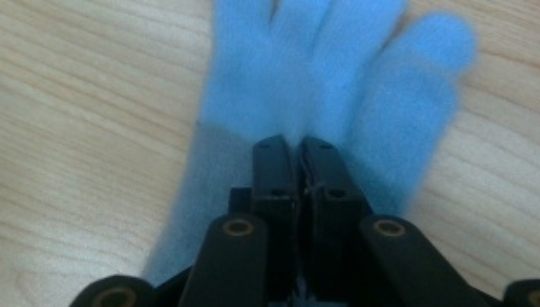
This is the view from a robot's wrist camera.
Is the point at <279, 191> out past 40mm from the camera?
Yes
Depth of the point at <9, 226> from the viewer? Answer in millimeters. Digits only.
112
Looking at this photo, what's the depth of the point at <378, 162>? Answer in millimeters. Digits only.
94
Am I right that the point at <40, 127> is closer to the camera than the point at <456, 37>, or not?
No
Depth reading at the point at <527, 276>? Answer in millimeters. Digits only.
111
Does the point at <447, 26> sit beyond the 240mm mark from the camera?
No
